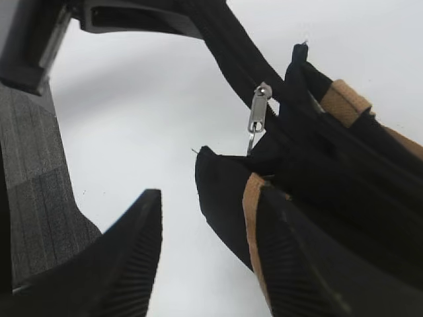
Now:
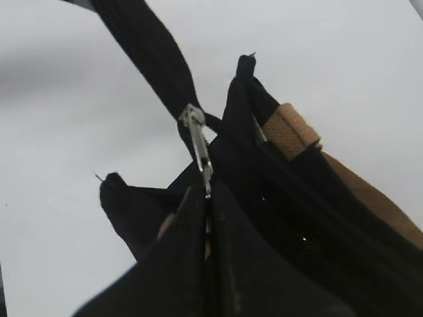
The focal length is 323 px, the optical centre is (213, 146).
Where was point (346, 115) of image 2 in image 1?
[403, 88]
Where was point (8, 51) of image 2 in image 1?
[98, 74]
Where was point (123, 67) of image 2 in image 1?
[191, 73]
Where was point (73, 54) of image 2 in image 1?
[148, 68]
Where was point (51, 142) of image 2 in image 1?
[141, 143]
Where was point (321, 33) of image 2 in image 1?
[370, 14]
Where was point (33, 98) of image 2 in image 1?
[122, 109]
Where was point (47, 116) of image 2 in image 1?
[135, 122]
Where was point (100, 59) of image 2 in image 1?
[171, 69]
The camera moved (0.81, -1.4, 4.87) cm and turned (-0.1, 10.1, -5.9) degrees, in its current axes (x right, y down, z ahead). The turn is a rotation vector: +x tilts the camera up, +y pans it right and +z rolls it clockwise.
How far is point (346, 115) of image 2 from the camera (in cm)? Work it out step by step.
Match in image 1: (403, 88)
Lens distortion: small
Without the rotation = (403, 88) rotated by (0.1, -10.1, 5.9) degrees = (337, 108)
Shift in x = 337 - 346 = -9 px, too small to triangulate
Estimated depth: about 36.2 cm
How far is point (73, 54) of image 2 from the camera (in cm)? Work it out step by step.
Match in image 1: (148, 68)
Lens distortion: small
Without the rotation = (148, 68) rotated by (0.1, -10.1, 5.9) degrees = (95, 54)
Shift in x = 95 - 73 = 22 px
Pixels from centre = 95 - 213 = -118 px
Depth = (focal length * move right - pixels from centre * move ahead) / shift = (323 * 0.81 - (-118) * 4.87) / 22 = (261.63 - (-574.66)) / 22 = 836.29 / 22 = 38.0 cm
